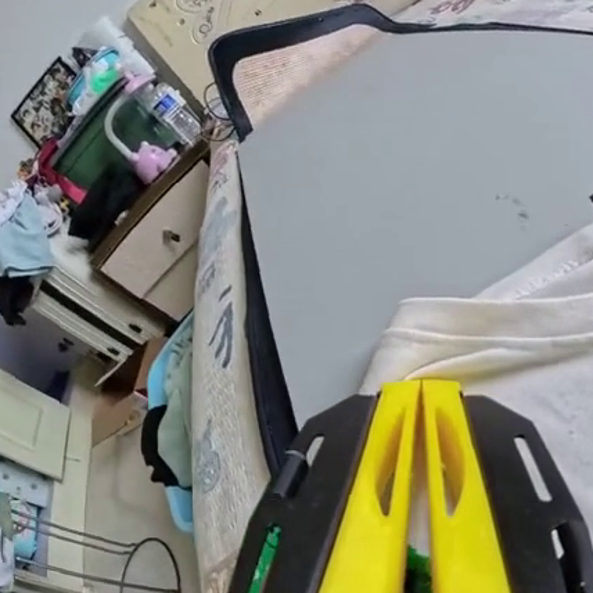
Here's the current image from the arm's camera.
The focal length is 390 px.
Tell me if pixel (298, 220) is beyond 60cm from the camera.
Nope.
